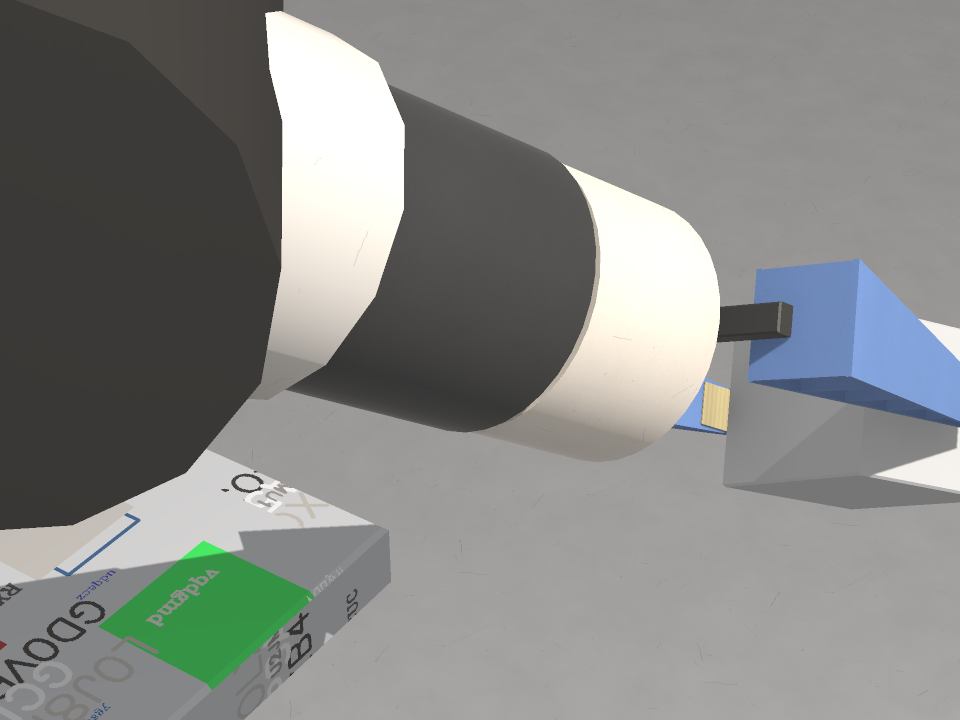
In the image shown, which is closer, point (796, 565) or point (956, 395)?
point (956, 395)

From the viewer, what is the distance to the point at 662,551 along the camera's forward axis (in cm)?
188.7

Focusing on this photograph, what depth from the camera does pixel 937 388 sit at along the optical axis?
50.7cm

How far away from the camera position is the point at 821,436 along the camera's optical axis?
55.2 cm

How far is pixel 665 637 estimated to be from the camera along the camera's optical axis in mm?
1783

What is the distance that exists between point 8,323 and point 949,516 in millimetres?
1721

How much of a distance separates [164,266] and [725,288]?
6.619ft

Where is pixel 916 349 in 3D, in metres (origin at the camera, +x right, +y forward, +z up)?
(0.116, 0.490, 0.003)

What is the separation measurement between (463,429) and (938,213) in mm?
2102

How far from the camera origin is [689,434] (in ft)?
6.724

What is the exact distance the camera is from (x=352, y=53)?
1.275ft

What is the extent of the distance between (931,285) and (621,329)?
76.16 inches

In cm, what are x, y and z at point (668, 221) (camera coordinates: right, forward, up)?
(4.8, 47.0, 3.5)

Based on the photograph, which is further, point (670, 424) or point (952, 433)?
point (952, 433)

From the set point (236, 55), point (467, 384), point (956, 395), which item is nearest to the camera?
point (236, 55)

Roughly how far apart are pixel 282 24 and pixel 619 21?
2630 millimetres

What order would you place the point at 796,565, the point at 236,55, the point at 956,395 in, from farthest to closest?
the point at 796,565 → the point at 956,395 → the point at 236,55

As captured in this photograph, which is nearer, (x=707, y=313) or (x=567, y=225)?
(x=567, y=225)

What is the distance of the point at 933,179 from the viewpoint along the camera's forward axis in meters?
2.521

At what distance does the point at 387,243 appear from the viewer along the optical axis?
379mm

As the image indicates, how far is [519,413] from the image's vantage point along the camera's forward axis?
17.44 inches

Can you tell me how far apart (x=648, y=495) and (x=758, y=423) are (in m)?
1.389

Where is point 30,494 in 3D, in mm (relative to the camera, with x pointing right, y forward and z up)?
(-82, 338, -25)
